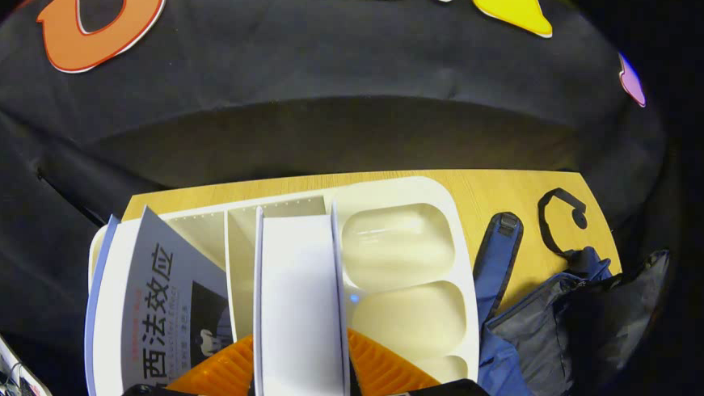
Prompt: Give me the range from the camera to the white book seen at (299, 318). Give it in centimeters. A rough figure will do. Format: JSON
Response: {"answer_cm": 10}

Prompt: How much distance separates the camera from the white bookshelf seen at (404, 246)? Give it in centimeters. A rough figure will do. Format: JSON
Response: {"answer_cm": 19}

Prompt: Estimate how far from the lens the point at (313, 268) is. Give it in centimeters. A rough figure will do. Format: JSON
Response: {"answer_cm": 12}

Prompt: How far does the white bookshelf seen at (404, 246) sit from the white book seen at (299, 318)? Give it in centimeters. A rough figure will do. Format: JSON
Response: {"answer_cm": 11}

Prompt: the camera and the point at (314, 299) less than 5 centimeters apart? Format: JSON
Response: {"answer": false}

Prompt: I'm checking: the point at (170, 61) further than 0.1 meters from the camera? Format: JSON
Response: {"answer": true}

